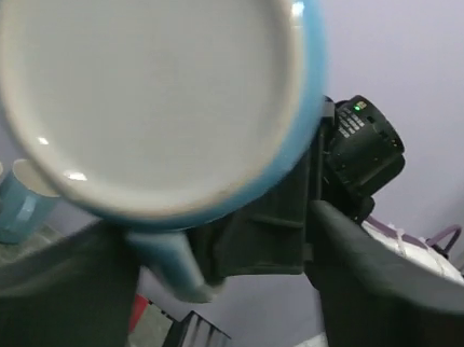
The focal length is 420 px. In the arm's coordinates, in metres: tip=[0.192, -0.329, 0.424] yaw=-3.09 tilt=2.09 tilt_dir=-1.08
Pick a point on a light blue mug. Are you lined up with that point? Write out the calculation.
Light blue mug: pixel (159, 53)
Where the gripper would land if lowered straight down: (213, 226)
Gap right in the picture: about -0.041 m
Gap up in the picture: about -0.051 m (as if seen from straight overhead; perspective puts the point's pixel above the landing spot)
Picture right, in the arm's axes = (cos(yaw), sin(yaw)) = (cos(-3.09), sin(-3.09)) = (-0.999, -0.052)
Picture up, in the arm's axes = (-sin(yaw), cos(yaw)) = (0.052, -0.999)
Move = gap right * picture right + gap up * picture up = -0.041 * (-0.999, -0.052) + (-0.051) * (0.052, -0.999) = (0.038, 0.053) m
New position = tip + move = (0.192, -0.329) + (0.038, 0.053) = (0.230, -0.276) m
Length of the move = sqrt(0.038^2 + 0.053^2) = 0.065 m
Lined up (within 0.02 m)? 0.065 >= 0.02, so no
